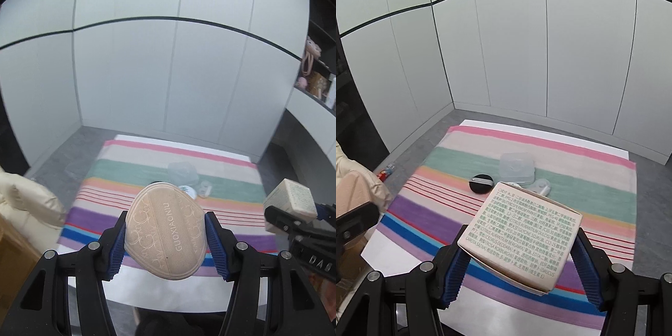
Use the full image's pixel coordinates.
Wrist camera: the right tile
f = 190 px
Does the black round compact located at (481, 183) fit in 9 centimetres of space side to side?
Yes.
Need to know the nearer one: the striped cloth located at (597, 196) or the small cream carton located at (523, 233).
small cream carton
